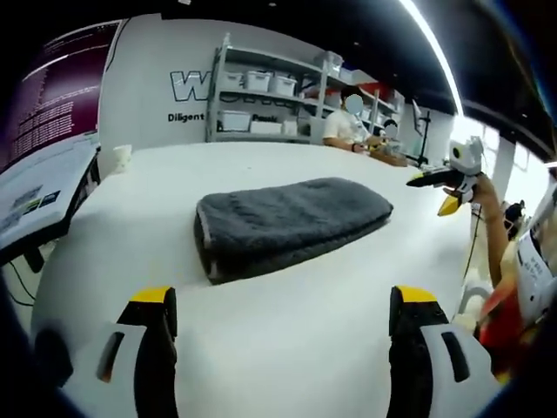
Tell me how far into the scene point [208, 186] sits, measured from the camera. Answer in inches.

15 in.

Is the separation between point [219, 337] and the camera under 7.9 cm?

No.

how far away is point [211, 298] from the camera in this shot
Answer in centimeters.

15 cm or so.

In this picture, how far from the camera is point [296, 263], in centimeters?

Close to 21 cm.

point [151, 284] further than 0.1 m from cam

Yes.

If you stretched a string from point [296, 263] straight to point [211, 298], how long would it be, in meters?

Roughly 0.11 m in a straight line.

